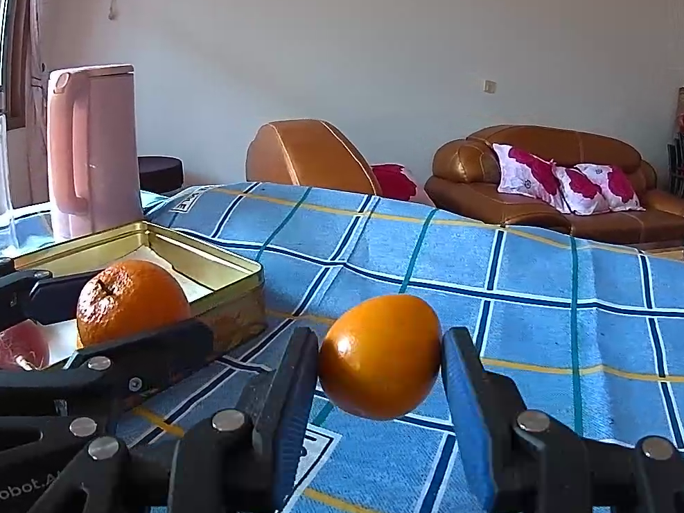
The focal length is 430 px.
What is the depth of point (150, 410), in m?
0.22
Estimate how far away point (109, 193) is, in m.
0.46
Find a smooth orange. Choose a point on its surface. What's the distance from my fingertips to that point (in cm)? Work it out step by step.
Where the fingertips would meet: pixel (379, 346), depth: about 12.9 cm
Smooth orange: pixel (380, 355), depth: about 11.1 cm
Ahead = object depth - fingertip depth = 11.1 - 12.9 = -1.8 cm
Right of the fingertips: about 0.0 cm
Down from the fingertips: about -0.3 cm
Straight-line distance = sqrt(ahead^2 + right^2 + down^2) = sqrt((-1.8)^2 + 0.0^2 + (-0.3)^2) = 1.8 cm
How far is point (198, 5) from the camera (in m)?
2.11
